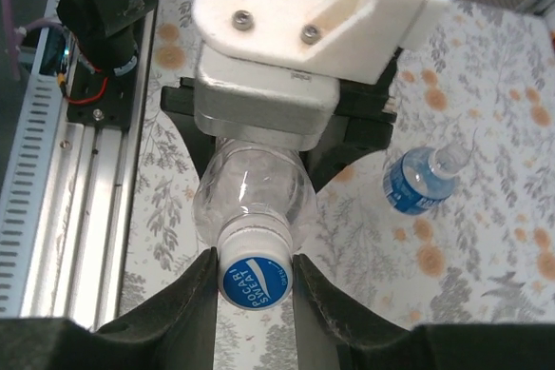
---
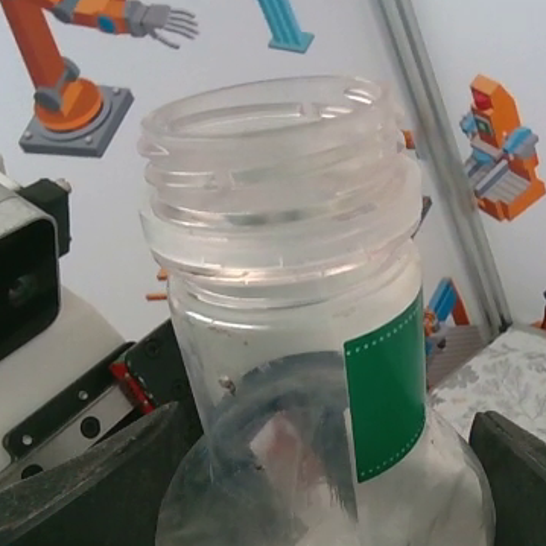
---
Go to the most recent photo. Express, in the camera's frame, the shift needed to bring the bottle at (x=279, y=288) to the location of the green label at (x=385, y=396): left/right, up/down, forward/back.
1.7 cm to the right, then 1.7 cm down, then 1.1 cm forward
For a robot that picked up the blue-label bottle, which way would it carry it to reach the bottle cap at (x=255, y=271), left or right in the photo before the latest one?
left
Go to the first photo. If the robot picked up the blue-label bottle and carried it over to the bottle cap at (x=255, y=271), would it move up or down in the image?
down
